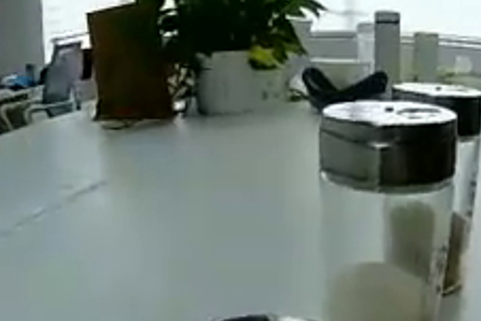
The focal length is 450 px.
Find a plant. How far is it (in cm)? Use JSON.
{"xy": [237, 1], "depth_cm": 76.3}
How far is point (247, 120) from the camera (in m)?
0.813
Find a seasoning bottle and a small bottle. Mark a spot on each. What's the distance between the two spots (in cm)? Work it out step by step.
Seasoning bottle: at (388, 154), depth ≈ 14.6 cm
Small bottle: at (465, 100), depth ≈ 21.9 cm
Difference across the image ≈ 7.1 cm
Depth difference = 21.9 - 14.6 = 7.3 cm
Total distance = sqrt(difference across the image^2 + depth difference^2) = sqrt(7.1^2 + 7.3^2) = 10.2 cm
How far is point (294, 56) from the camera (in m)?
1.012
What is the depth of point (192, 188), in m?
0.457
